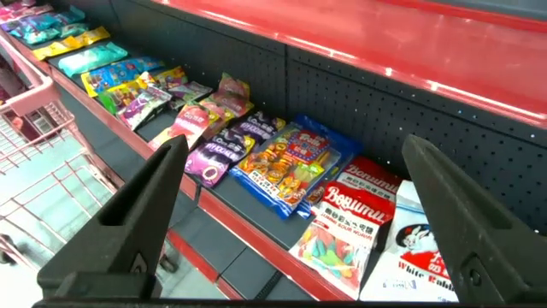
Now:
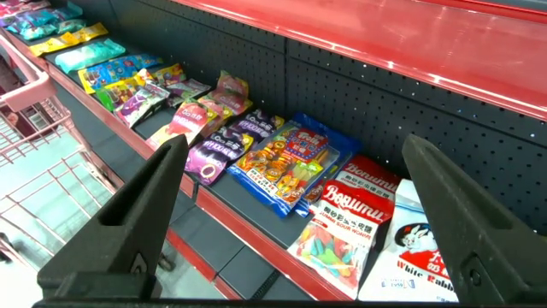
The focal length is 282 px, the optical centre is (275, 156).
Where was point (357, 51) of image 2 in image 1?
[356, 58]
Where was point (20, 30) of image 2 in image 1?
[24, 34]
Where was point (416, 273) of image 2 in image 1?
[417, 273]
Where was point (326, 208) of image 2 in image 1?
[327, 209]
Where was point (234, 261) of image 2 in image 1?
[237, 262]
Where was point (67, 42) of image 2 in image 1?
[69, 46]
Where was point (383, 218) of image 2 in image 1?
[384, 219]
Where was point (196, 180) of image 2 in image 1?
[198, 183]
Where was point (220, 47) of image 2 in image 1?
[222, 50]
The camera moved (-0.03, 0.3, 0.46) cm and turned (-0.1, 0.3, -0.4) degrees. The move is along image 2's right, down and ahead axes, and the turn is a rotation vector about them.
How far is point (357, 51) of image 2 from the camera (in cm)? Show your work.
Match in image 1: (356, 58)
Lens distortion: small
With the camera's turn undone = (356, 58) rotated by (0.1, -0.3, 0.4) degrees = (355, 58)
Shift in y = 58 - 51 = 7 px, too small to triangulate
Depth by eye ≈ 16.7 cm
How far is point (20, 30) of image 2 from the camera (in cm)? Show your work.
Match in image 1: (24, 34)
Lens distortion: small
With the camera's turn undone = (24, 34) rotated by (0.1, -0.3, 0.4) degrees = (22, 31)
Shift in x = 22 - 20 = 2 px, too small to triangulate
Depth by eye ≈ 115.1 cm
